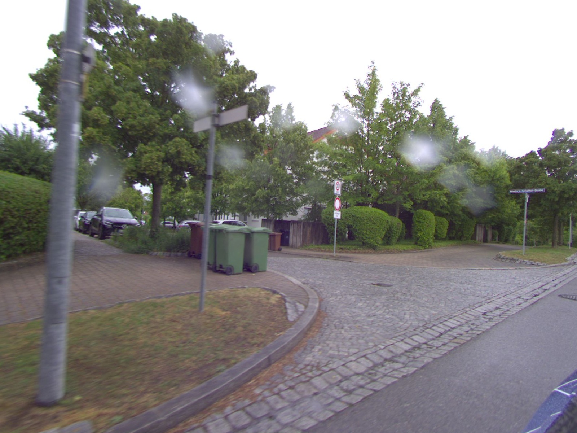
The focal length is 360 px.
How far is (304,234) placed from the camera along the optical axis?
812 inches

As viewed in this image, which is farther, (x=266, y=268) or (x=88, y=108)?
(x=266, y=268)

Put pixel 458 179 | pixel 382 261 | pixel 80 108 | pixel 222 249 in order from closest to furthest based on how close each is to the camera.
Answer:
pixel 80 108, pixel 222 249, pixel 382 261, pixel 458 179

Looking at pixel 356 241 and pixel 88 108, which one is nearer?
pixel 88 108

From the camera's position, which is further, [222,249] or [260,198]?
[260,198]

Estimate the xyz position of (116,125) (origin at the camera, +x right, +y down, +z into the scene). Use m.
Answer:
(-4.81, -2.46, 9.86)

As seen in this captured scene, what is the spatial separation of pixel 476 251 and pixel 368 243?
5.24 metres

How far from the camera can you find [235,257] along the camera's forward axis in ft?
27.1

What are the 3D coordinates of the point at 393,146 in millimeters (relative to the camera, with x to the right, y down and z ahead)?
(5928, -3811, 20342)

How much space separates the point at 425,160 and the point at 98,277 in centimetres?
1971

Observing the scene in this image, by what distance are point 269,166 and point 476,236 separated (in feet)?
62.5

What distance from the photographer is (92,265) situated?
8170 millimetres

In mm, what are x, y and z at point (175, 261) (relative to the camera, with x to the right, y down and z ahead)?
(-3082, 1176, 9646)

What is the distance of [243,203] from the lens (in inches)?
899

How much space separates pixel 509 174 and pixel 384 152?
8.75 metres

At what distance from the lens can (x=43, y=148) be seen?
24.7 meters

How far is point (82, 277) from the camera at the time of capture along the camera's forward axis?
6780mm

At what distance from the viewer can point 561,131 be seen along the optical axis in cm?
2230

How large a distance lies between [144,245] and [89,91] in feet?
31.2

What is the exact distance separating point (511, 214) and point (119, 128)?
33.9 metres

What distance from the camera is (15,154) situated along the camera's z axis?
73.9ft

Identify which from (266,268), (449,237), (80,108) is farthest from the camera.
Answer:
(449,237)

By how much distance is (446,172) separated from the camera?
2133 cm
